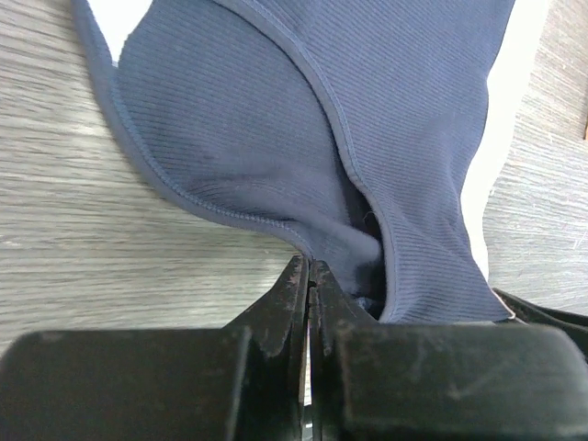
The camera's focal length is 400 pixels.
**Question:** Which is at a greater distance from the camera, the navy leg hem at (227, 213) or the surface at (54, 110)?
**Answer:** the navy leg hem at (227, 213)

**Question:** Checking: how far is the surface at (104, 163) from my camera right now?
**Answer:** roughly 5.3in

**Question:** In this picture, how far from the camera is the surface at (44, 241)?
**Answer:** roughly 5.1in

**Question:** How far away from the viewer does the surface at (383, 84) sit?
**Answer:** roughly 7.4in

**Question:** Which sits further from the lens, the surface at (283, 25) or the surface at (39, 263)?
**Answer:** the surface at (283, 25)

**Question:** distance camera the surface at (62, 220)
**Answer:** roughly 5.2in

